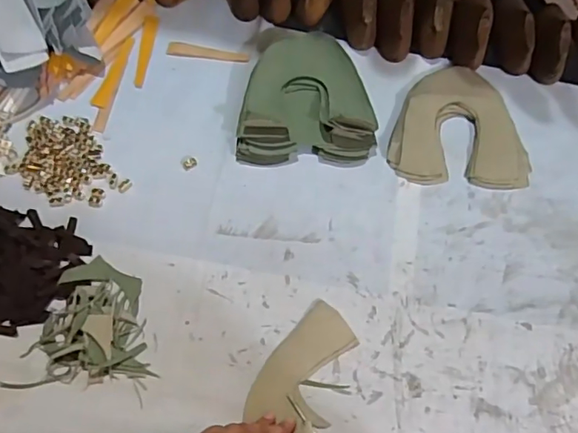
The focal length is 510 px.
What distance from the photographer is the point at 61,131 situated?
2.095 ft

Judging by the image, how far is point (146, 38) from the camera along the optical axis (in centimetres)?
71.0

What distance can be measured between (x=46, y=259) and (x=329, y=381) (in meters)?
0.34

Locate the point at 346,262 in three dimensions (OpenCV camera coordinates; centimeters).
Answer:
(6.7, 5.3, 59.5)

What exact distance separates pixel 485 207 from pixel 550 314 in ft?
0.47

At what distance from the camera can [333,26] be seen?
0.73 meters

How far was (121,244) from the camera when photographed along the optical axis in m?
0.59

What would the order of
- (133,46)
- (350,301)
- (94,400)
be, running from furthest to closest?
(133,46) → (350,301) → (94,400)

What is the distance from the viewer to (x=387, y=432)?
1.723 ft

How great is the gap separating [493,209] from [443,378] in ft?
0.72

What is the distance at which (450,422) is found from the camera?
53.1 centimetres

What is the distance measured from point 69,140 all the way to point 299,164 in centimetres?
29.0

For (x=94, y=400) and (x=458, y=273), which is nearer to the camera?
(x=94, y=400)

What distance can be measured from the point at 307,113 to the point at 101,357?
0.38 metres

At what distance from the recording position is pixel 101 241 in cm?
59.0

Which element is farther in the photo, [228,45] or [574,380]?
[228,45]

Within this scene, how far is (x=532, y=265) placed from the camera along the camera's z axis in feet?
2.00

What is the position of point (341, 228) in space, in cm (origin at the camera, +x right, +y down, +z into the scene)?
(6.3, 1.5, 60.9)

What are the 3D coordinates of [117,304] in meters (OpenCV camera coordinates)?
(-0.188, 0.096, 0.556)

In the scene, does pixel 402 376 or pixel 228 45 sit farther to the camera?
pixel 228 45

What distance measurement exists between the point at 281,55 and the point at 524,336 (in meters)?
0.45

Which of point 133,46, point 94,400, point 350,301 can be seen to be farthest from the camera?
point 133,46

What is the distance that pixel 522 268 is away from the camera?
1.987ft
